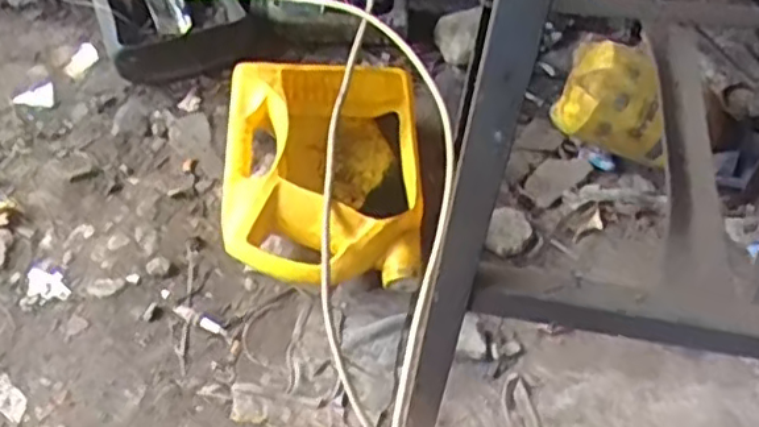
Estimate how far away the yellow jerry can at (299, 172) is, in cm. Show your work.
Edge pixels: (317, 64), (317, 284)
Real span ≈ 26.7 cm
Span in pixels = 284 − 64 = 220 px
Focal length ≈ 800 px
Distance = focal length × real span / span in pixels = 800 × 26.7 / 220 = 97.1 cm
